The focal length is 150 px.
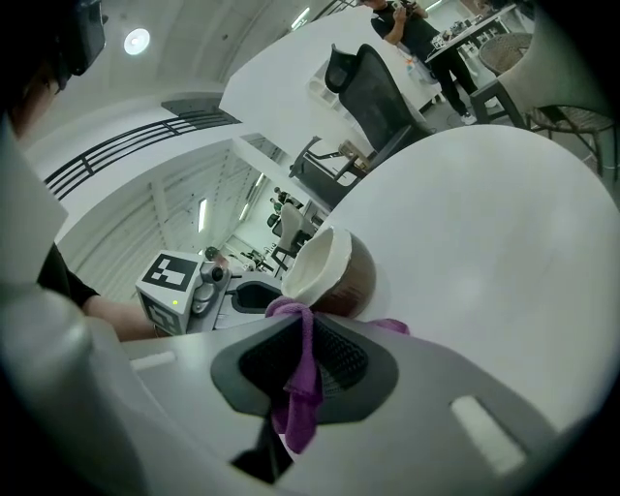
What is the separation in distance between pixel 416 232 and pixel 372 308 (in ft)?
0.301

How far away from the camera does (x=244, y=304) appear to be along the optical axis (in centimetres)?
18.3

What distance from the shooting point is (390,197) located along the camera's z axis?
0.210 meters

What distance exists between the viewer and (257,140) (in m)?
3.120

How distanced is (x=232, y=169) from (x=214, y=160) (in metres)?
0.865

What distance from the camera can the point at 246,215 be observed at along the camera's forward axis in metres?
4.826

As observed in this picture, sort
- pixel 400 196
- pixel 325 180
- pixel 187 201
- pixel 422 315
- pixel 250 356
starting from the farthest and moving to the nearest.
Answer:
pixel 187 201, pixel 325 180, pixel 400 196, pixel 422 315, pixel 250 356

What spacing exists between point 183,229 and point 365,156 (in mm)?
4264

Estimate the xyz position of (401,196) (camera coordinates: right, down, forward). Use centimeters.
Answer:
(13.2, -6.8, 18.8)

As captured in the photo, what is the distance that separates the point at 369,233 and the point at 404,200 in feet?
0.230

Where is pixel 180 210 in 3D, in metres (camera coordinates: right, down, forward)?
(-2.610, -0.646, 2.358)

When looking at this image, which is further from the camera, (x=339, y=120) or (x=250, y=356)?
(x=339, y=120)

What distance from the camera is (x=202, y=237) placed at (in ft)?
12.890

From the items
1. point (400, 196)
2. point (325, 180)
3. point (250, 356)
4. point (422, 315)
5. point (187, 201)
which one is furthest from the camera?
point (187, 201)

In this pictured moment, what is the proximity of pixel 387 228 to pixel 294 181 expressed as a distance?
8.437 ft

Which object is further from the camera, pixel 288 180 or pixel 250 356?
pixel 288 180

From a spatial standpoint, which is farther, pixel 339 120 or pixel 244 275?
pixel 339 120

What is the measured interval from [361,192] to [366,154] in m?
2.894

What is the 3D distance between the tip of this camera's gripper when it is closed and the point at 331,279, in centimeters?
3.5

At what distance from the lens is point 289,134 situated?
8.549ft

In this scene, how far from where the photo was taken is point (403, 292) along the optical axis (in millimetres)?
116

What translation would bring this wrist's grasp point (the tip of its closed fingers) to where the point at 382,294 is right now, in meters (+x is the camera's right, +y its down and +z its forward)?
(0.079, 0.000, 0.028)

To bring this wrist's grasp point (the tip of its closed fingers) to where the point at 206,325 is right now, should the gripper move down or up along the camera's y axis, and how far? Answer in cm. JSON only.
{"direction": "down", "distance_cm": 3.5}

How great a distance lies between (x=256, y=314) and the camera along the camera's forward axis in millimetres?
153

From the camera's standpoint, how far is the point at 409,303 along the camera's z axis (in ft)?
0.344

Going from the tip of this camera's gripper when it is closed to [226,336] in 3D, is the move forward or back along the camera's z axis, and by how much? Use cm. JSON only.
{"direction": "back", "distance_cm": 4.5}

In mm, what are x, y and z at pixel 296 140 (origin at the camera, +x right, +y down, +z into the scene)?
(-277, -2101, 2670)
